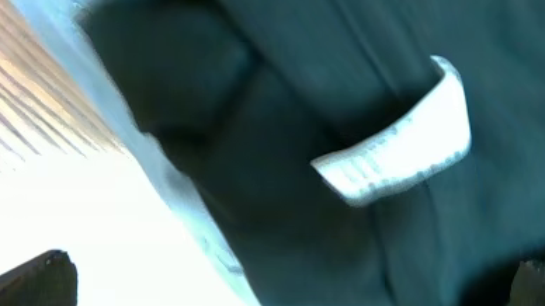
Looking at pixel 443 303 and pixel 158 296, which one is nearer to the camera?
pixel 443 303

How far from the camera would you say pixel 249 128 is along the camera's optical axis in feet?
0.341

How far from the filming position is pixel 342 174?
9.8 centimetres

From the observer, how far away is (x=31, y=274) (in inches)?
3.34

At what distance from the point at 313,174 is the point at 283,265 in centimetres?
3.1

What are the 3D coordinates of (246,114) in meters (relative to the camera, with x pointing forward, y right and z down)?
(0.102, -0.006, -0.009)

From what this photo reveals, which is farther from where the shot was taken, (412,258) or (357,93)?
(412,258)

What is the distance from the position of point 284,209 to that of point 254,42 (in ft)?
0.143

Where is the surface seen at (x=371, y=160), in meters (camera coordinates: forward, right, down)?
(0.096, 0.021, 0.002)

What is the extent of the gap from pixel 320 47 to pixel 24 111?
6.92 inches

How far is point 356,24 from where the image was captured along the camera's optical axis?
88 millimetres

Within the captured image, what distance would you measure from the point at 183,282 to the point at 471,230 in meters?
0.168

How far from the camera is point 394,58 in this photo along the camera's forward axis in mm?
91

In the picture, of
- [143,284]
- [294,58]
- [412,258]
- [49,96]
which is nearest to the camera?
[294,58]

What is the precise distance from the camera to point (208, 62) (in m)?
0.101

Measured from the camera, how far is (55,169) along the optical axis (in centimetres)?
22.4

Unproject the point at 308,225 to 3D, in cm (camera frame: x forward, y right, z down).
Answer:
(11.9, 0.9, 1.8)

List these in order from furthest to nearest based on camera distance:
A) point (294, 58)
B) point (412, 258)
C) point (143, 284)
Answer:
point (143, 284) > point (412, 258) > point (294, 58)

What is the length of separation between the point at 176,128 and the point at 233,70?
0.82 inches

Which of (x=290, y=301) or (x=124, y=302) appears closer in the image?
(x=290, y=301)

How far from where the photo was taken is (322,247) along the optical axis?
12.2 centimetres

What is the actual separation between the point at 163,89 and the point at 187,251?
156 mm

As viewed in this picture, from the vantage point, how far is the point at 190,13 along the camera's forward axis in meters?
0.101
